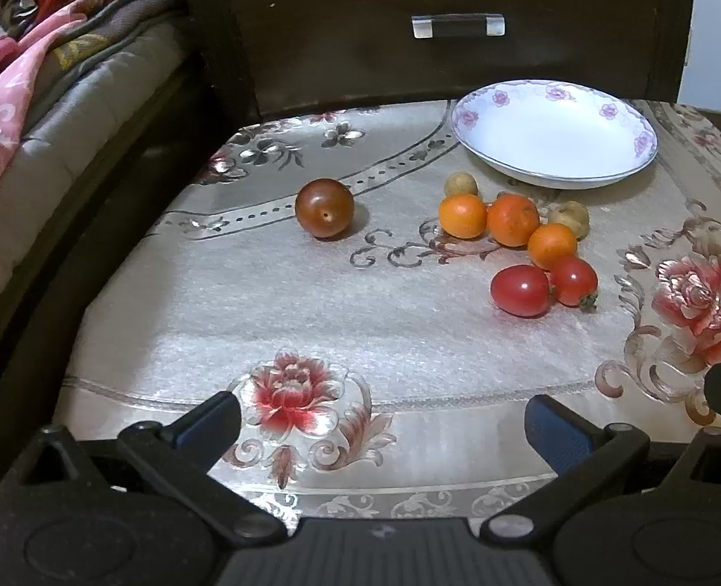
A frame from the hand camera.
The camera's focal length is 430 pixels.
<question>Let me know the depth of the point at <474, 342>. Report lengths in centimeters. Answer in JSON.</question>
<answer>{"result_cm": 23.5}</answer>
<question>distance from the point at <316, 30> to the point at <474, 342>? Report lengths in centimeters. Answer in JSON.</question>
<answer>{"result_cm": 34.4}</answer>
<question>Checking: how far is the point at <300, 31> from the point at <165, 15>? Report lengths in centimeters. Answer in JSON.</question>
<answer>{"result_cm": 15.3}</answer>
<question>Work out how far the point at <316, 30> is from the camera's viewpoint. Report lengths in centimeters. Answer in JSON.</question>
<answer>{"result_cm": 38.1}</answer>
